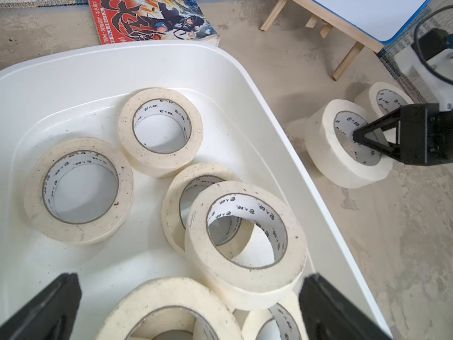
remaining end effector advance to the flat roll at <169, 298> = 0.050 m
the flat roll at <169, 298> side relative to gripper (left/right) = left
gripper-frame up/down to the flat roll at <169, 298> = down: 0.083 m
